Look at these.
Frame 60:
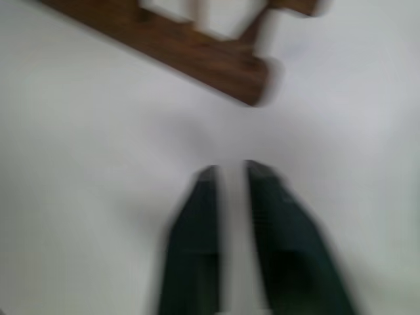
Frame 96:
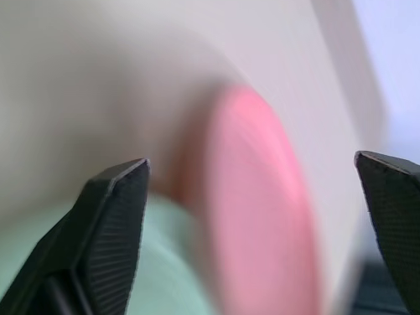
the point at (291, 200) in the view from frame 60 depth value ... 2.8 inches
